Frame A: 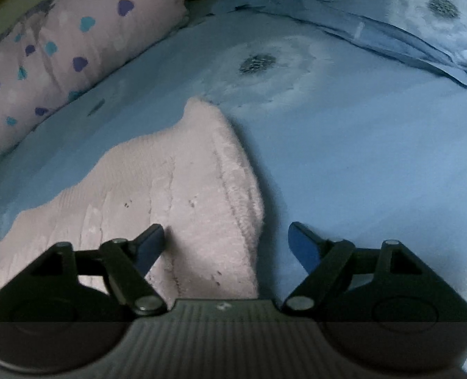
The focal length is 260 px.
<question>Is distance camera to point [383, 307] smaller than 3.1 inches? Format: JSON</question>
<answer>{"answer": true}</answer>
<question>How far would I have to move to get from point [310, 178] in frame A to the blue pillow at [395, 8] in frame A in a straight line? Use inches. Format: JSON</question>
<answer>{"answer_in": 8.7}</answer>
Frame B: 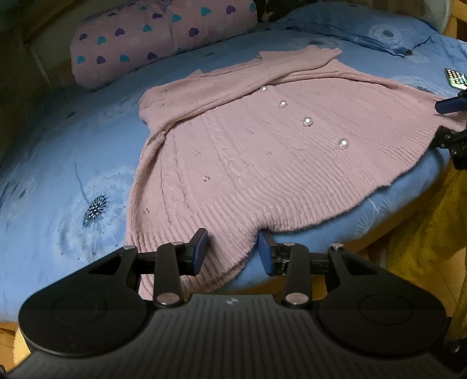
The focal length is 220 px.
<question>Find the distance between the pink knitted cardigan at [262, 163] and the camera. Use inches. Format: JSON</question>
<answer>{"answer_in": 8.5}</answer>
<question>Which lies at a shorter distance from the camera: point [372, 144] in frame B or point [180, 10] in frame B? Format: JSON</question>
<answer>{"answer": "point [372, 144] in frame B"}</answer>
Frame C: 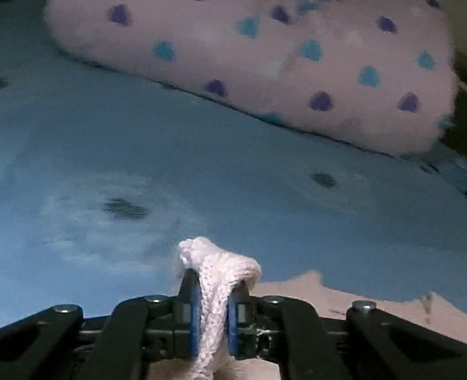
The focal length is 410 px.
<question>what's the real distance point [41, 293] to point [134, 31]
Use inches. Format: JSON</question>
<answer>{"answer_in": 21.4}</answer>
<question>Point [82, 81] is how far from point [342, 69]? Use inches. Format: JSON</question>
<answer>{"answer_in": 19.1}</answer>
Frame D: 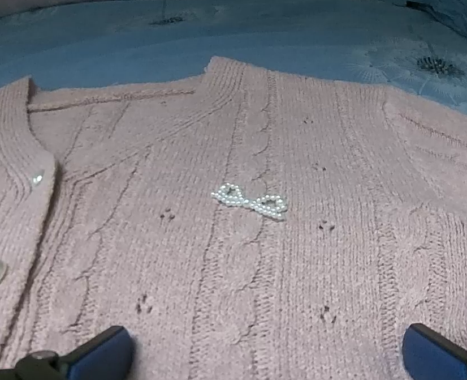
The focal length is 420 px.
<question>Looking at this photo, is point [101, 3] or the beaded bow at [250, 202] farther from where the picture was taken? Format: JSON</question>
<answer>{"answer": "point [101, 3]"}</answer>
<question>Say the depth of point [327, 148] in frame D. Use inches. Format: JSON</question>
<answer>{"answer_in": 9.2}</answer>
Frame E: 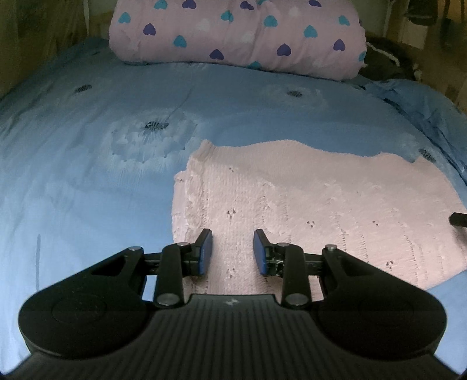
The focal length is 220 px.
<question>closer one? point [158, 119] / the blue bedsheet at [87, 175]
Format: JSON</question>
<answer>{"answer": "blue bedsheet at [87, 175]"}</answer>
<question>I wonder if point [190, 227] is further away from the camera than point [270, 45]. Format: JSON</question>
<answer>{"answer": false}</answer>
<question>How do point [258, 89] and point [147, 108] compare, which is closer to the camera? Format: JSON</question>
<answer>{"answer": "point [147, 108]"}</answer>
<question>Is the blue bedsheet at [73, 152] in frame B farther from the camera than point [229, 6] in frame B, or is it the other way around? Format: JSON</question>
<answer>{"answer": "point [229, 6] in frame B"}</answer>
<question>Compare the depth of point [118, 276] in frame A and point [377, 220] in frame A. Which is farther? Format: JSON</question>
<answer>{"answer": "point [377, 220] in frame A"}</answer>
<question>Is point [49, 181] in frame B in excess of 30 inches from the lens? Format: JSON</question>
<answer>{"answer": false}</answer>
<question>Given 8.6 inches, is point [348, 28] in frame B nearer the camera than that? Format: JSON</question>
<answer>{"answer": false}</answer>
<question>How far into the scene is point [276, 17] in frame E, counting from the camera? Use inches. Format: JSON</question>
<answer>{"answer_in": 19.2}</answer>
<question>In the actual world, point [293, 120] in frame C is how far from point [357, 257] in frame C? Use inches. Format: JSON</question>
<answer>{"answer_in": 14.1}</answer>
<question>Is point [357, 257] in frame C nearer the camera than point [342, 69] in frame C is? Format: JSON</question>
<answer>{"answer": true}</answer>
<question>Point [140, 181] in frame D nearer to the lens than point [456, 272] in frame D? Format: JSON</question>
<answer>{"answer": false}</answer>
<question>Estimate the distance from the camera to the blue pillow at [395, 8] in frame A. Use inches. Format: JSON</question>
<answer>{"answer_in": 7.3}</answer>
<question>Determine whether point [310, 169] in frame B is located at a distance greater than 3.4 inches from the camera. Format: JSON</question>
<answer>{"answer": true}</answer>
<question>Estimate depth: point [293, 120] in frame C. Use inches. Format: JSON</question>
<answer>{"answer_in": 31.1}</answer>
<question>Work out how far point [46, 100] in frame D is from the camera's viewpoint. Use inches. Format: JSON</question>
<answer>{"answer_in": 12.6}</answer>
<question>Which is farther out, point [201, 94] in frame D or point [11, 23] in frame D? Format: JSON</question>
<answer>{"answer": "point [11, 23] in frame D"}</answer>
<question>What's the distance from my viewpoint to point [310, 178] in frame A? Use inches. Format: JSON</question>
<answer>{"answer_in": 6.9}</answer>
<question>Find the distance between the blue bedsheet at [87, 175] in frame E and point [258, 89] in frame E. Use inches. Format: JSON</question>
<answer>{"answer_in": 16.6}</answer>
